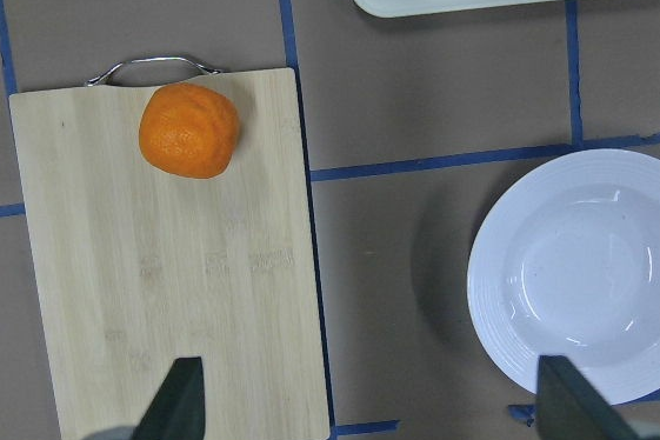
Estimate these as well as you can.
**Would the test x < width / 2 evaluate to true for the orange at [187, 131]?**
Yes.

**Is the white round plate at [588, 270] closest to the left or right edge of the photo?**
Right.

